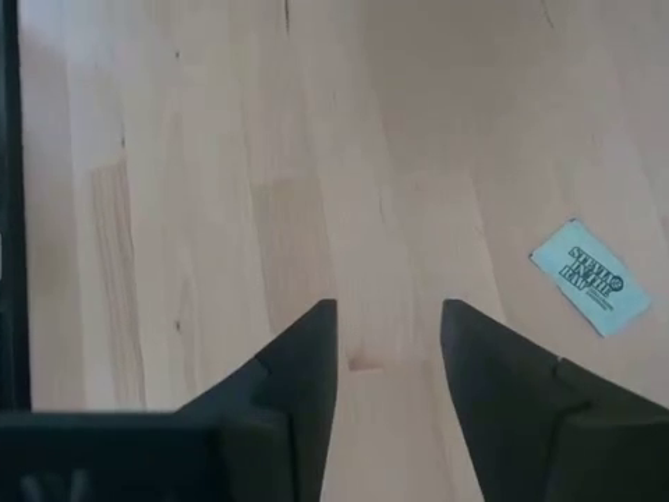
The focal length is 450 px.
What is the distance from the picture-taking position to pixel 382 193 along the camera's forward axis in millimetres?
277

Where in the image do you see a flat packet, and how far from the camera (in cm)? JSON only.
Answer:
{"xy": [590, 276], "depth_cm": 24.6}

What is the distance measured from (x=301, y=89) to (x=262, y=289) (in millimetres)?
135

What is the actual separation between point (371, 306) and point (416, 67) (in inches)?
6.08

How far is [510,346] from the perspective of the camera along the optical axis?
0.259ft

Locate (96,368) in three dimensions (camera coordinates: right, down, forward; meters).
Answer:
(-0.156, 0.077, 0.294)

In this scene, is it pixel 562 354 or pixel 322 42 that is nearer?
pixel 562 354

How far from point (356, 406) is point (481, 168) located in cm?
15.9

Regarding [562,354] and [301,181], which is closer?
[562,354]

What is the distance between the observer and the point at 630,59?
26.1cm

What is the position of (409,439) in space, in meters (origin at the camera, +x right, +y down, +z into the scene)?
(0.042, 0.106, 0.252)

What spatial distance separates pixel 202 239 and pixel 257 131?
80 millimetres

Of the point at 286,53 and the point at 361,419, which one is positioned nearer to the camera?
the point at 361,419

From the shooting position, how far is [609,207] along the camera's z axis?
0.823 ft

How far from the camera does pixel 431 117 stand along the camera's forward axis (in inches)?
10.96

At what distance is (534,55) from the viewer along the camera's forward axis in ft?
0.893

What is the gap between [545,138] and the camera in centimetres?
26.3

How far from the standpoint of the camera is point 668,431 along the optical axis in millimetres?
42
